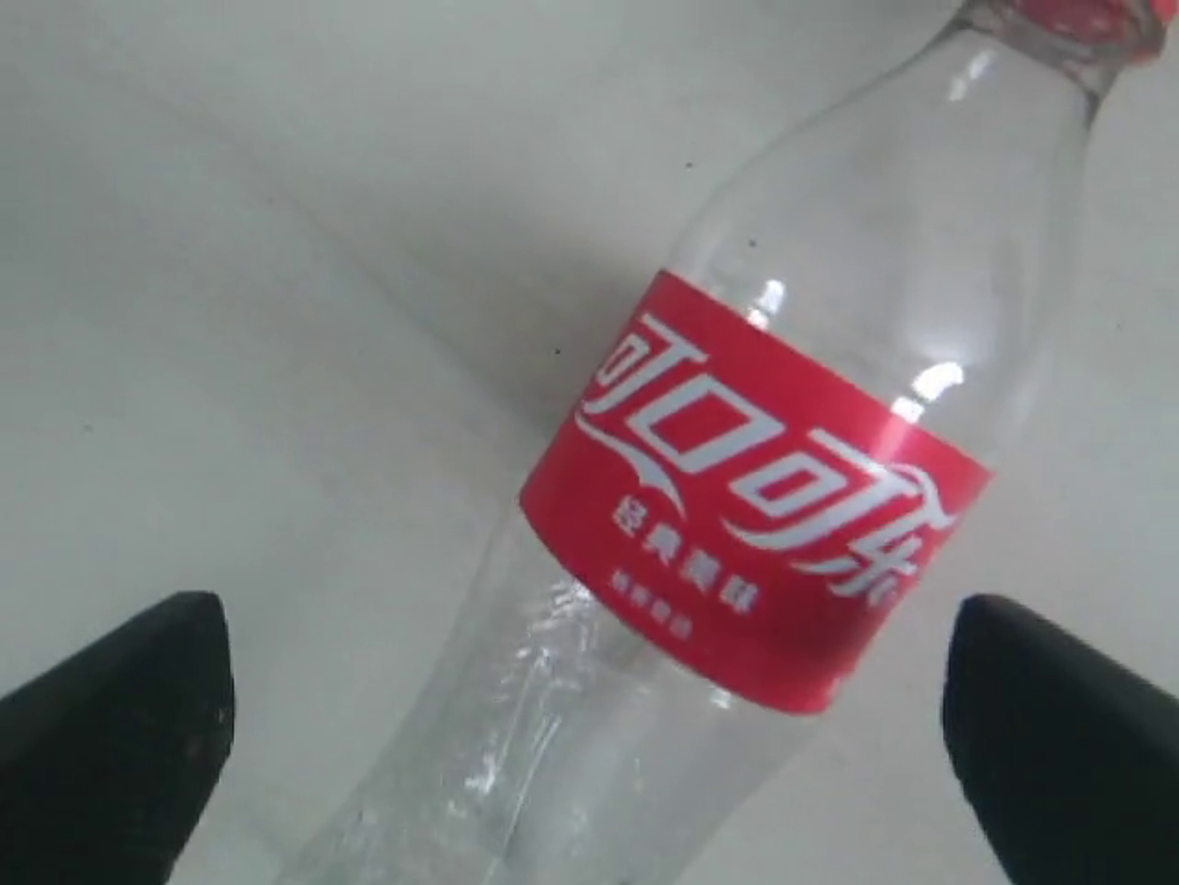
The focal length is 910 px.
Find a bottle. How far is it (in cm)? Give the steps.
Location: (813, 391)
Endpoints: (602, 366), (922, 570)
Span in the image = sqrt((922 - 602)^2 + (570 - 366)^2) = 379 px
Physical span: about 5.7 cm
Depth = focal length * physical span / span in the image = 910 * 5.7 / 379 = 13.7 cm
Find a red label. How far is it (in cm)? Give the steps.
Location: (743, 506)
Endpoints: (581, 403), (894, 604)
Span in the image = sqrt((894 - 581)^2 + (604 - 403)^2) = 372 px
Physical span: about 5.6 cm
Depth = focal length * physical span / span in the image = 910 * 5.6 / 372 = 13.7 cm
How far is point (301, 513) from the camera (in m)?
0.212
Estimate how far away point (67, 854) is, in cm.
8.5
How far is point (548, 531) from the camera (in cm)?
14.0
